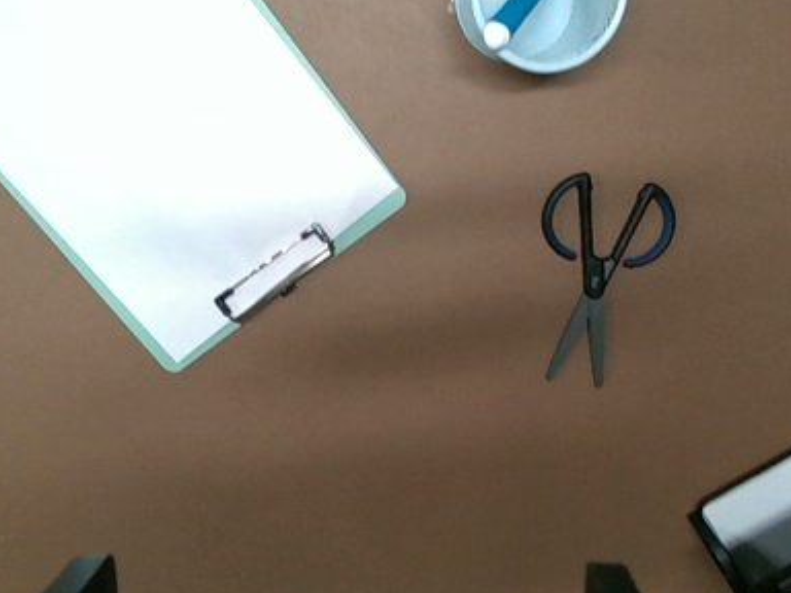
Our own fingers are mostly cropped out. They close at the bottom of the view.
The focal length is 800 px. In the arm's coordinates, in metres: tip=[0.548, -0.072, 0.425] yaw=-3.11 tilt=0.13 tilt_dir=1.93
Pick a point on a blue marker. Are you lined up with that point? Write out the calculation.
Blue marker: pixel (518, 9)
Spot straight below the gripper: (365, 237)
Offset right in the image ≈ 0.092 m
Offset up in the image ≈ 0.146 m
Image right, in the arm's axes = (cos(yaw), sin(yaw)) = (cos(-3.11), sin(-3.11)) = (-1.000, -0.032)
Image up, in the arm's axes = (-sin(yaw), cos(yaw)) = (0.032, -1.000)
Move = offset right * image right + offset up * image up = 0.092 * (-1.000, -0.032) + 0.146 * (0.032, -1.000) = (-0.087, -0.149) m
New position = tip + move = (0.548, -0.072) + (-0.087, -0.149) = (0.461, -0.221) m
Distance to move = sqrt((-0.087)^2 + (-0.149)^2) = 0.173 m
Lined up (within 0.02 m)? 0.173 >= 0.02, so no
